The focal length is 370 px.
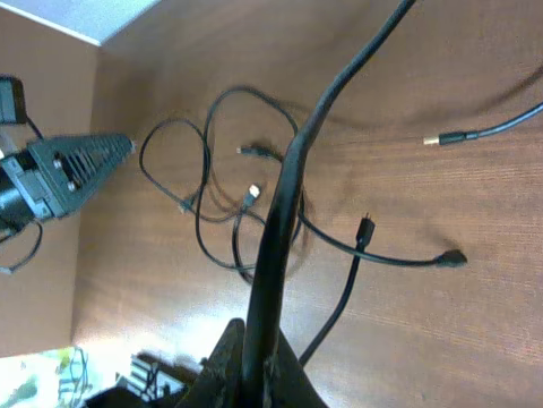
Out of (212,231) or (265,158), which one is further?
(212,231)

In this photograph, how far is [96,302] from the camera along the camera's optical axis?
844 mm

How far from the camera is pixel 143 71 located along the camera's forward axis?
80.9cm

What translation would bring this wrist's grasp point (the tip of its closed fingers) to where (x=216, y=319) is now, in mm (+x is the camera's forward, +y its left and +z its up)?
(467, 81, -142)

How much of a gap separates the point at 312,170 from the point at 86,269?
70.2 centimetres

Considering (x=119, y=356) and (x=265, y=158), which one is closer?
(x=265, y=158)

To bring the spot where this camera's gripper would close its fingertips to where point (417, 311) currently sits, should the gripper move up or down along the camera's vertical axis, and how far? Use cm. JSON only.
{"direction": "down", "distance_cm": 7.1}

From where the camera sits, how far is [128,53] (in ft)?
2.864

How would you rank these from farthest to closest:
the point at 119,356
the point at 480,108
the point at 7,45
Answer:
the point at 7,45 > the point at 119,356 > the point at 480,108

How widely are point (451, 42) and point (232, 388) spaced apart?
0.412 m

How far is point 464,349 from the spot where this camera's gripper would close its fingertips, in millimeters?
317

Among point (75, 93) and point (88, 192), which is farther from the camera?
point (75, 93)

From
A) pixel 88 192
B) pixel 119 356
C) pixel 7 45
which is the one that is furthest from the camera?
pixel 7 45

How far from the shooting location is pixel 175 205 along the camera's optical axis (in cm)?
66.7

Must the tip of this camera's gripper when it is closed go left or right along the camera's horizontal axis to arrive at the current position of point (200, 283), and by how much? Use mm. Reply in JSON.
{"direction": "left", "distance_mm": 112}

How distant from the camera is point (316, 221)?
1.506 feet

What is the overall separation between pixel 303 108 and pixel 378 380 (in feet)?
1.103

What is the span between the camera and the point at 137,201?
76.2 centimetres

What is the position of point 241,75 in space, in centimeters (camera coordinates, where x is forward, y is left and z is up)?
(58.4, 4.8, 20.5)

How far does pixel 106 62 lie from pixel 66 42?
0.112 meters

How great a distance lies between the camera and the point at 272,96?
534 millimetres

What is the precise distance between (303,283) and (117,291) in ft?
1.642

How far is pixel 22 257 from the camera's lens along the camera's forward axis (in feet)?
2.772

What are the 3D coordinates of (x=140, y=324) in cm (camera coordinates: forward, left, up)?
(70.6, 25.5, -23.5)

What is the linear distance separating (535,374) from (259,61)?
0.495 meters

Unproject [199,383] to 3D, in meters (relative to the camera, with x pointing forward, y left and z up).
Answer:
(0.062, 0.012, -0.030)

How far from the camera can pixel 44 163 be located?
0.289 m
